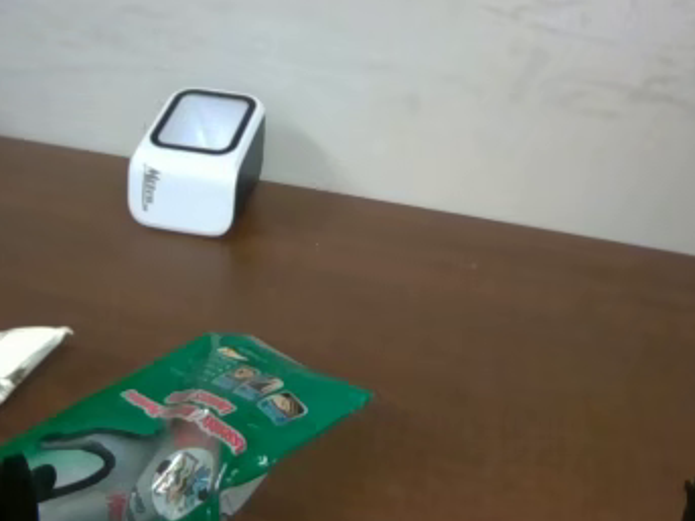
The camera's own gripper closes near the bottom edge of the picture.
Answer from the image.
- Is the gap between the fingertips and the green packet seen at x=152, y=459 smaller than 10 cm?
- No
